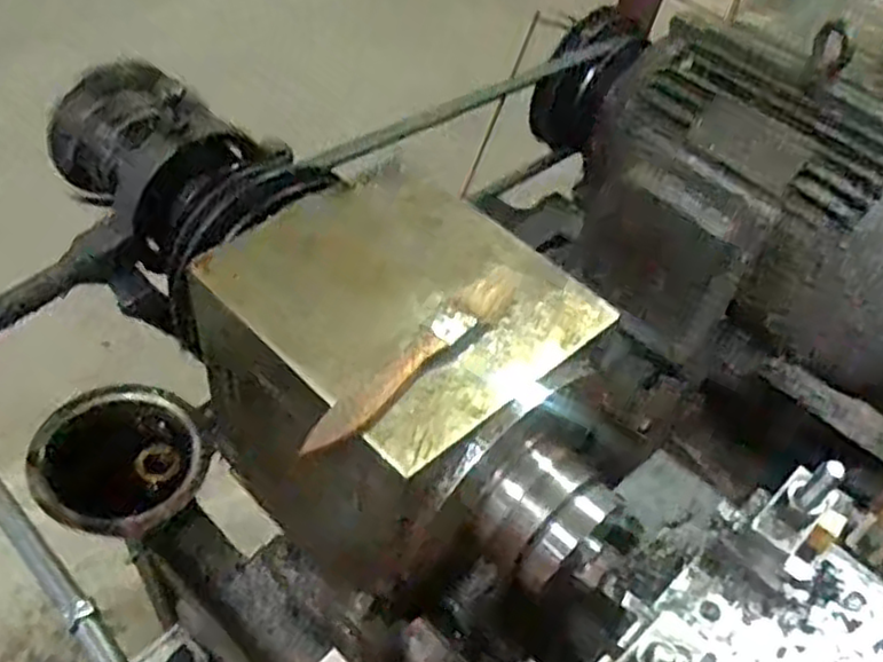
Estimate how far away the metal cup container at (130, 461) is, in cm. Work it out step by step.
Edge pixels: (25, 461), (211, 461)
Real span ≈ 14.6 cm
Span in pixels = 211 - 25 = 186 px
Focal length ≈ 820 px
Depth = focal length * real span / span in pixels = 820 * 14.6 / 186 = 64.4 cm
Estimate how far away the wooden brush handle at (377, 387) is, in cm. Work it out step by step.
Edge pixels: (300, 455), (442, 340)
Real span ≈ 8.5 cm
Span in pixels = sqrt((442 - 300)^2 + (455 - 340)^2) = 183 px
Depth = focal length * real span / span in pixels = 820 * 8.5 / 183 = 38.1 cm
